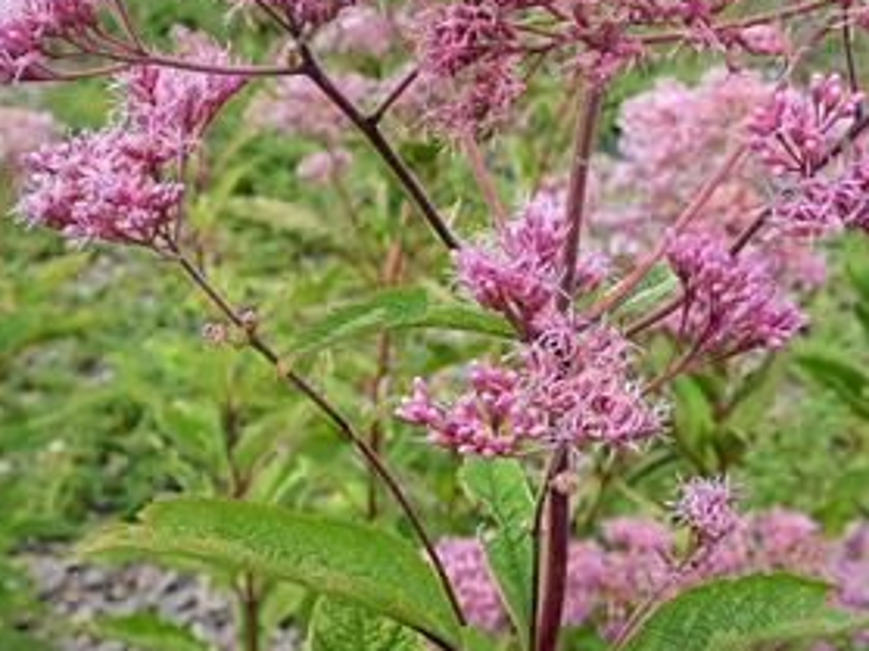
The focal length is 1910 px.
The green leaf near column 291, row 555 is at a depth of 13.4 inches.
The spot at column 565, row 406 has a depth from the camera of 12.7 inches.
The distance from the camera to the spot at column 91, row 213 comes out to 13.8 inches.
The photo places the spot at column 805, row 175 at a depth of 13.3 inches.
